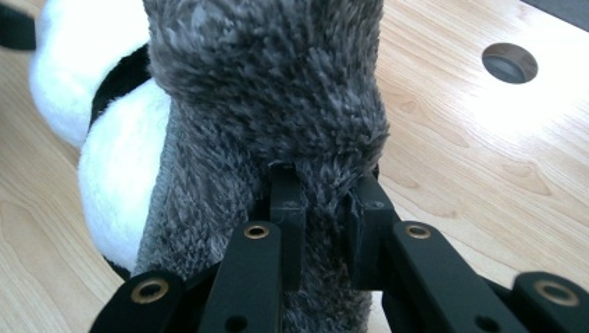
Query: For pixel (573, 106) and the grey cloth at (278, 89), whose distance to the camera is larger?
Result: pixel (573, 106)
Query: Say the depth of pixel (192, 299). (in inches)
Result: 2.4
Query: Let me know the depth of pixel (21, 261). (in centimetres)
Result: 21.4
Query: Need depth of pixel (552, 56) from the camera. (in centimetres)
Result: 28.4
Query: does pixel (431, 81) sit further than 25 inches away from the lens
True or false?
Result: false
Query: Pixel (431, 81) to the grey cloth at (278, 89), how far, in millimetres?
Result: 246
